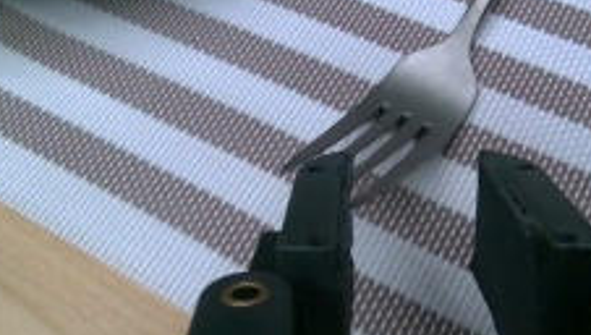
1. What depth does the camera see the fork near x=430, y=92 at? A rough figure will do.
14 cm
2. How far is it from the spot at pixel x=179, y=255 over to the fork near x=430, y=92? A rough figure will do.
7 cm
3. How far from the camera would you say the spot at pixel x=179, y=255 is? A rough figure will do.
14 cm
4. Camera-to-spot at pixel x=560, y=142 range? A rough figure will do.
13 cm
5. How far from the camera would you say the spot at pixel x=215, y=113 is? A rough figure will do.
15 cm
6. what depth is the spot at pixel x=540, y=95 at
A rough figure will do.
14 cm
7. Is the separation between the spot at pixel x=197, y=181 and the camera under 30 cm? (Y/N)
Y
